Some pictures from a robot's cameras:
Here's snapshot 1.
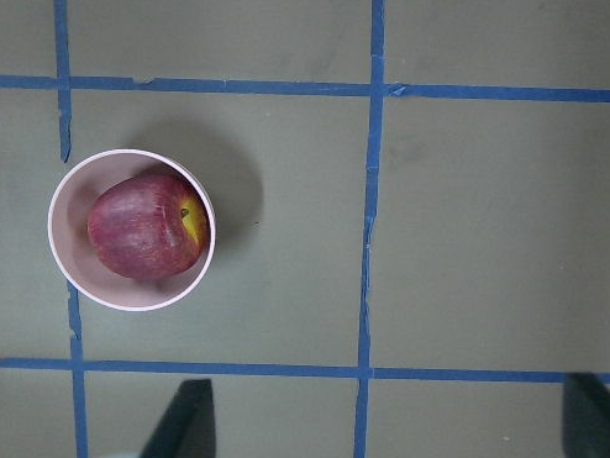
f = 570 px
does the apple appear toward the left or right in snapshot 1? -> left
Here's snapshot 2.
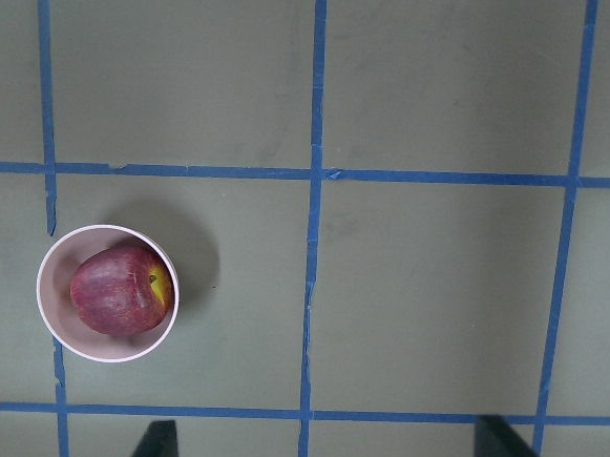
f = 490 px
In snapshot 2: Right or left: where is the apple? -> left
